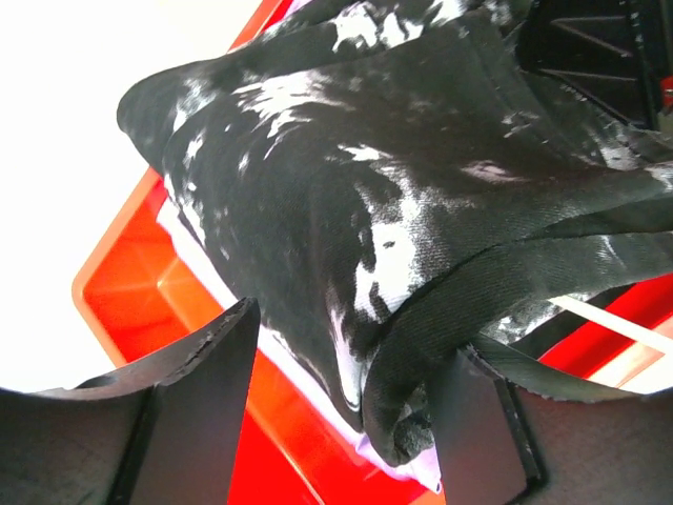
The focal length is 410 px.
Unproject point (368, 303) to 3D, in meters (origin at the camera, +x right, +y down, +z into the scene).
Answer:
(0.007, 0.015, 0.110)

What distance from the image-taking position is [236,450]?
121 millimetres

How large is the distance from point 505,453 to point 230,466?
3.15 inches

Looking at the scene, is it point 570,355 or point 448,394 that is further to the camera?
point 570,355

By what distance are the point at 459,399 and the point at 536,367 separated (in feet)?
0.071

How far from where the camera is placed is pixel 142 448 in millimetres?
65

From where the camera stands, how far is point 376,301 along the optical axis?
0.356 feet

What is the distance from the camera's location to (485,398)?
0.259 feet

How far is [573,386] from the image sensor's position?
0.068 m

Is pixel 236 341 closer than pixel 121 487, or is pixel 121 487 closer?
pixel 121 487

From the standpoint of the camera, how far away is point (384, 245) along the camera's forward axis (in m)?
0.111

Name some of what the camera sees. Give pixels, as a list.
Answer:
- black trousers [347,158]

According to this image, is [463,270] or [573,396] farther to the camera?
[463,270]

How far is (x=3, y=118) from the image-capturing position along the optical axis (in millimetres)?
474

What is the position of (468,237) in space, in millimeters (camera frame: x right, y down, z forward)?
(31, -2, 102)

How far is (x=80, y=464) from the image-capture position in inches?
2.14

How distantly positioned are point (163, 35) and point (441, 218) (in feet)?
1.229
